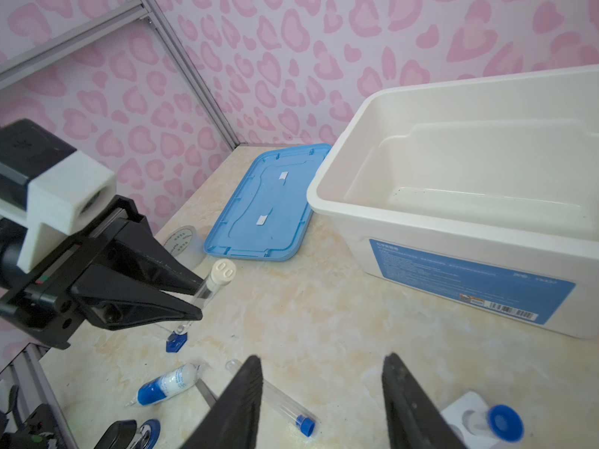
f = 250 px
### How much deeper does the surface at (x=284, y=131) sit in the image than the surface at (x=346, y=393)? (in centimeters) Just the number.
45.8

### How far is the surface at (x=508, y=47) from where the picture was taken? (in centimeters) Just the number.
36.0

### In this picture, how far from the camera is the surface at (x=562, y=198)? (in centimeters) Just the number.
32.4

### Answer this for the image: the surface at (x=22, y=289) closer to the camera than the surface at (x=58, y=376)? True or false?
True

